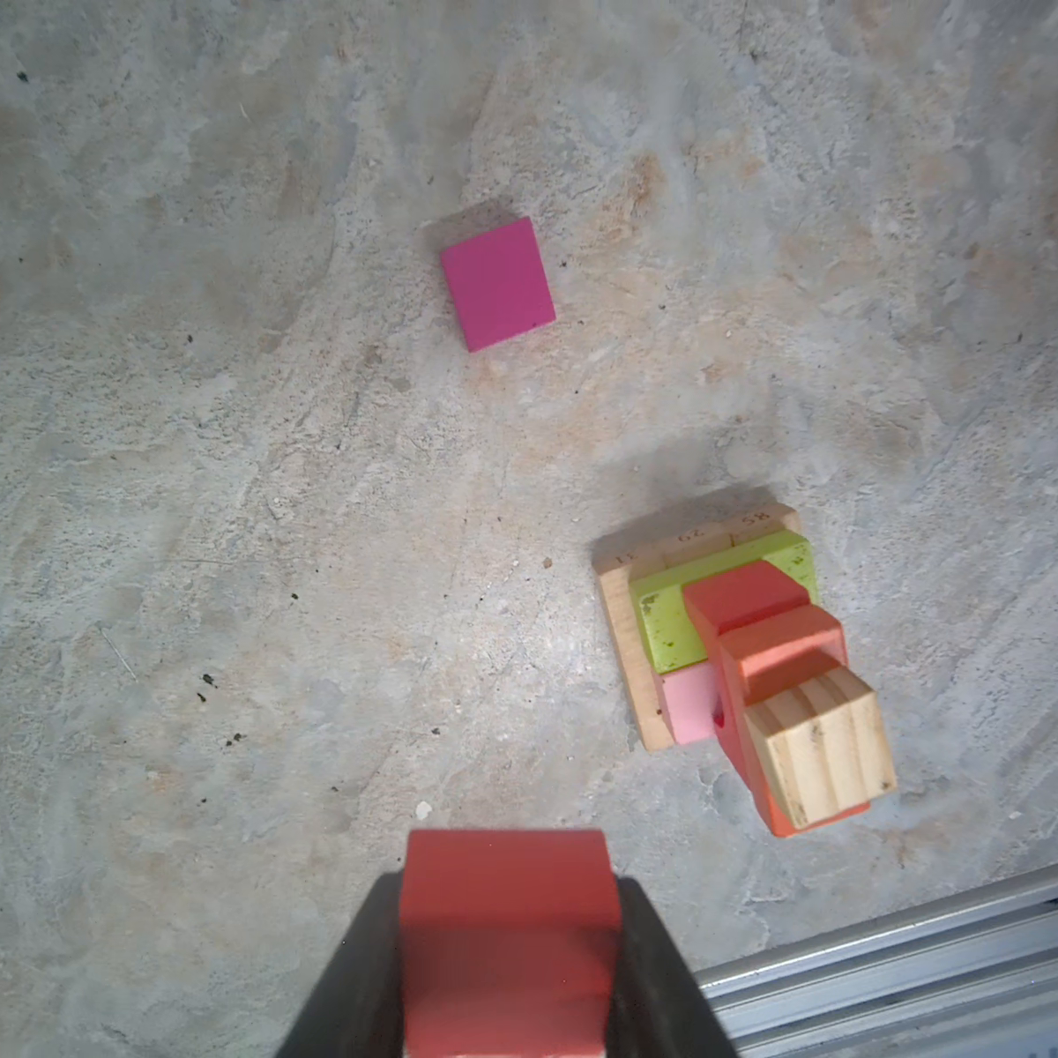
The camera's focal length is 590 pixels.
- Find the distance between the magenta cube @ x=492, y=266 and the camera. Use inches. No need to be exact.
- Roughly 7 in
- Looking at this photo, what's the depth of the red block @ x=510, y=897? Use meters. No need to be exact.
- Roughly 0.08 m
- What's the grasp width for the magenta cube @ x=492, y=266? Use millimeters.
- Roughly 30 mm
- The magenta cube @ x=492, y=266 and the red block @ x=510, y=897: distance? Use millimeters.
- Roughly 167 mm
